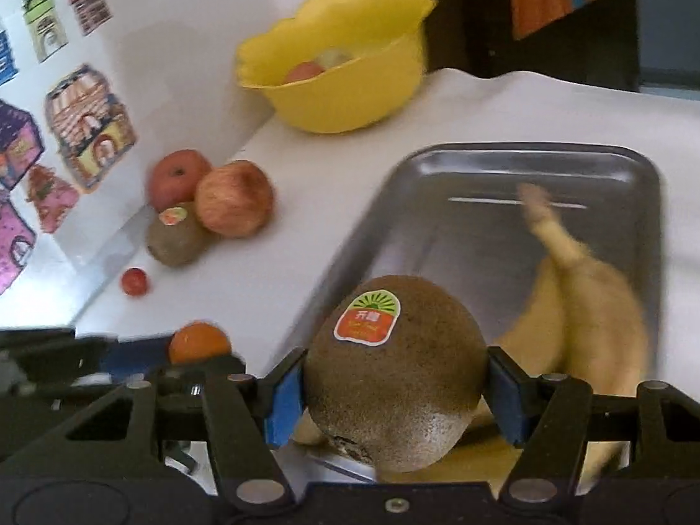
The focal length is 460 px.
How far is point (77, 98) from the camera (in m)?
0.333
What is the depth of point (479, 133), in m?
0.415
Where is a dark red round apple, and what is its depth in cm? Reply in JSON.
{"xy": [173, 183], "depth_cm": 39.8}
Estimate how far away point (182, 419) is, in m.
0.081
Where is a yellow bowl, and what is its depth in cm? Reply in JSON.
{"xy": [376, 23], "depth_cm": 50.2}
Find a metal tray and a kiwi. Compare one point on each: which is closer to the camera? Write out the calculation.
Metal tray: pixel (445, 219), depth ≈ 33.7 cm
Kiwi: pixel (390, 402), depth ≈ 11.0 cm
Depths: 11.0 < 33.7
Closer: kiwi
